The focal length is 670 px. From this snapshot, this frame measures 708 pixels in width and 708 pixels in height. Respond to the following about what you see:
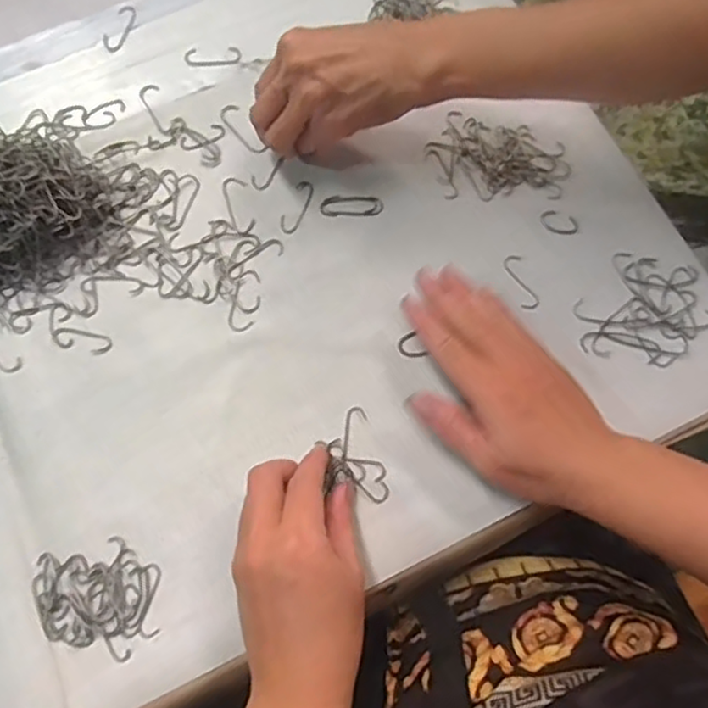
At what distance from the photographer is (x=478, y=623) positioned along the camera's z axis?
0.411m

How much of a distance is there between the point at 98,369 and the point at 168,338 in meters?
0.049

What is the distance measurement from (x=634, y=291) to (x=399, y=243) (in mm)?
159

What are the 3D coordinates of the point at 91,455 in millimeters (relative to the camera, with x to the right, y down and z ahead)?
(-167, 64, 426)

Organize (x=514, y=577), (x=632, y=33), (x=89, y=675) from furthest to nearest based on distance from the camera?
1. (x=514, y=577)
2. (x=89, y=675)
3. (x=632, y=33)

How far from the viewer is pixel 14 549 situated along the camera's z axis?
0.413 metres

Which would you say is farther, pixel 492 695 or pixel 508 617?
pixel 508 617

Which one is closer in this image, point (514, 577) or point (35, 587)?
point (35, 587)

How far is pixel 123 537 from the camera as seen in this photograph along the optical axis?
16.33 inches

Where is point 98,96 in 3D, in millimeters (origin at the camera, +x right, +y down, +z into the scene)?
(-193, -195, 493)

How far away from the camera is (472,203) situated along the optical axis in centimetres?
46.5

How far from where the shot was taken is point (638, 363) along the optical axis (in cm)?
43.4

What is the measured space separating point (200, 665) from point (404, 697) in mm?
117

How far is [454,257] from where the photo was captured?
45.7 cm

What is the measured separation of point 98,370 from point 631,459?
330 millimetres

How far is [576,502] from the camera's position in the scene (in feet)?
1.211

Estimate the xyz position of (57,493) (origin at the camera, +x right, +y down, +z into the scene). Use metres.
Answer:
(-0.186, 0.087, 0.421)

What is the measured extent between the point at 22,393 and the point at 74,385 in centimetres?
3.4

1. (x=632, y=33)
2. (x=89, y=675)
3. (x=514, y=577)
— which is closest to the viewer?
(x=632, y=33)

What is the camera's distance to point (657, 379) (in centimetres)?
43.0

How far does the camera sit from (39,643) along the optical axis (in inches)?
15.62

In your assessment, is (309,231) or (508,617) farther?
(309,231)

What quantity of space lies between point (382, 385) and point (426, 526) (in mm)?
90
